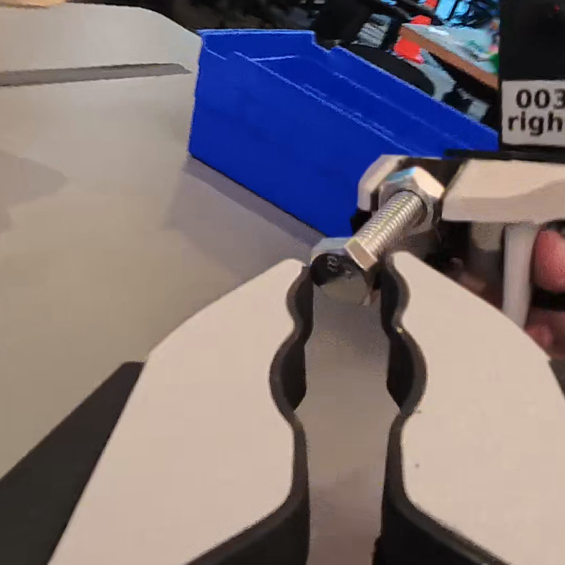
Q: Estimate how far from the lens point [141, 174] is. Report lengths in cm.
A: 47.7 cm
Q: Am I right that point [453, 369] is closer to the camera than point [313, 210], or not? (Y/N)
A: Y
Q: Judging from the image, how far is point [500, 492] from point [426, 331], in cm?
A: 3.5 cm
